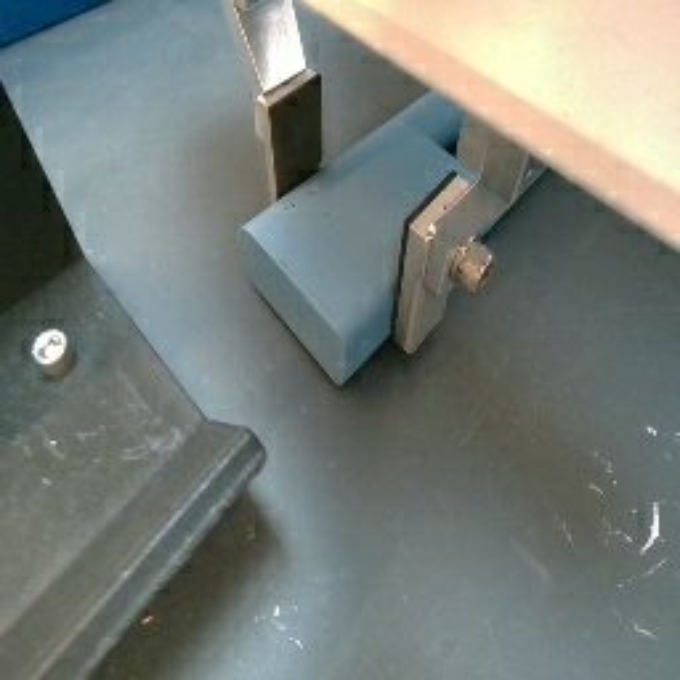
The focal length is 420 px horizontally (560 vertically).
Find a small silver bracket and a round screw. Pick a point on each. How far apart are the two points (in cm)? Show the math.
Small silver bracket: at (288, 96), depth ~ 13.3 cm
Round screw: at (54, 351), depth ~ 12.1 cm
Gap in the image plane ~ 9.1 cm
Depth gap = 13.3 - 12.1 = 1.2 cm
Total distance = sqrt(gap in the image plane**2 + depth gap**2) = sqrt(9.1**2 + 1.2**2) = 9.2 cm
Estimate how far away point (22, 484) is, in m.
0.11
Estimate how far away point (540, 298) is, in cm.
15.3
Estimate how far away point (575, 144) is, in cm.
6.2
